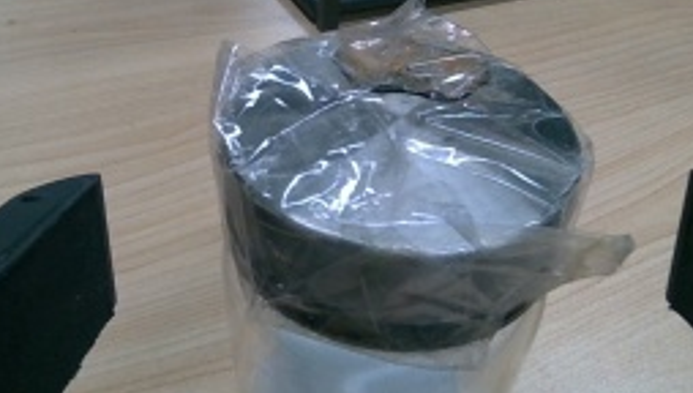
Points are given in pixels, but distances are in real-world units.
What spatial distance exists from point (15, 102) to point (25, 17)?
95mm

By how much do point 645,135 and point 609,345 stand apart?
0.12 meters

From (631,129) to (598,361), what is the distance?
0.14 metres

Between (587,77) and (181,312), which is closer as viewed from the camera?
(181,312)

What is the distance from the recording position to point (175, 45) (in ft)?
1.11

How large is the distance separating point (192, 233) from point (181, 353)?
5.4 cm

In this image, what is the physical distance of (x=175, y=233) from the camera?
0.23 m

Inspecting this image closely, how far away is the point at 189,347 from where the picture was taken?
0.20 m

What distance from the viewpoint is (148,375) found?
187 mm

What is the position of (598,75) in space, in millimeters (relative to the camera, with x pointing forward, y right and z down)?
(319, 135, -65)

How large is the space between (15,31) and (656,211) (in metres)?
0.35

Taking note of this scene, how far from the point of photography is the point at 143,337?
197 millimetres

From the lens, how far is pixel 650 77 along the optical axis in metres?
0.32

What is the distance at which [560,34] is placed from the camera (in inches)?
13.97

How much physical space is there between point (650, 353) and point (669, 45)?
0.23 m

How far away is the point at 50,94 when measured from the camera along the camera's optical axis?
0.29 metres

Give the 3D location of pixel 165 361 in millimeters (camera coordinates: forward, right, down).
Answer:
(191, -58, 53)

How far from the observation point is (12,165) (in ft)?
0.83

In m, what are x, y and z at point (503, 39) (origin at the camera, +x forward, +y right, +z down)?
(0.344, 0.091, -0.092)

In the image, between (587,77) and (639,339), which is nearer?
(639,339)

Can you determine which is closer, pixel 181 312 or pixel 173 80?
pixel 181 312
